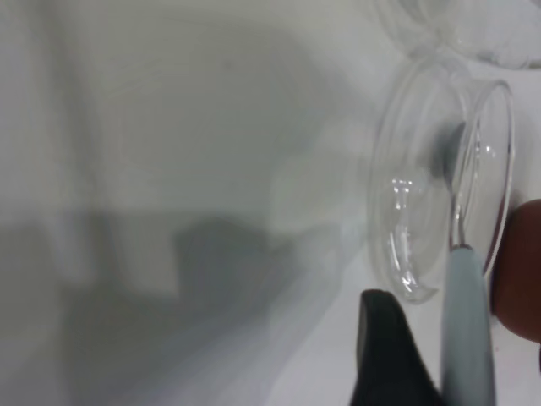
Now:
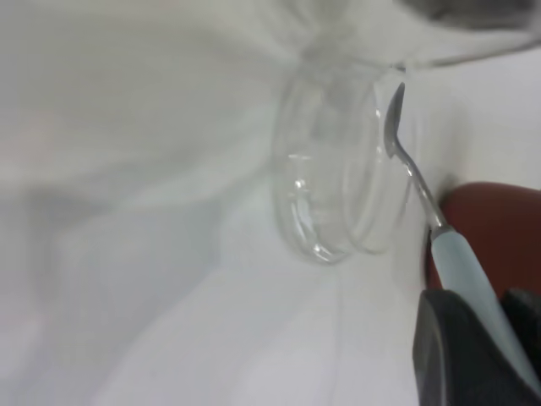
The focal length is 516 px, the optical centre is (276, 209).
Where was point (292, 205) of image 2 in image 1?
[391, 234]
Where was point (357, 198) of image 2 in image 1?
[444, 221]
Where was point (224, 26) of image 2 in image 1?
[345, 18]
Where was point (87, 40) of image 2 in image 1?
[212, 27]
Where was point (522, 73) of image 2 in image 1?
out of view
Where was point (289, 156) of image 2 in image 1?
[391, 175]
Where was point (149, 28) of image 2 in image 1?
[275, 15]
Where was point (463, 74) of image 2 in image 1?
[533, 84]
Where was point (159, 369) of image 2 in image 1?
out of view
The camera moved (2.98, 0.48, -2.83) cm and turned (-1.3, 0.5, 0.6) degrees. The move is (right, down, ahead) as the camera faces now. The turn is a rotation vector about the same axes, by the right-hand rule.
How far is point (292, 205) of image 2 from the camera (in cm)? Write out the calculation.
Match in image 1: (391, 234)
Lens distortion: small
With the camera's turn undone = (391, 234) rotated by (1.3, -0.5, -0.6) degrees = (386, 221)
Disparity in x = 386 - 292 = 94 px
Pixels from centre = 386 - 276 = 110 px
Depth = (focal length * move right - pixels from centre * move ahead) / disparity = (516 * 2.98 - 110 * (-2.83)) / 94 = (1537.68 - (-311.3)) / 94 = 1848.98 / 94 = 19.7 cm
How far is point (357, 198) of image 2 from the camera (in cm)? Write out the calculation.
Match in image 1: (444, 221)
Lens distortion: small
With the camera's turn undone = (444, 221) rotated by (1.3, -0.5, -0.6) degrees = (439, 208)
Disparity in x = 439 - 357 = 82 px
Pixels from centre = 439 - 276 = 163 px
Depth = (focal length * move right - pixels from centre * move ahead) / disparity = (516 * 2.98 - 163 * (-2.83)) / 82 = (1537.68 - (-461.29)) / 82 = 1998.97 / 82 = 24.4 cm
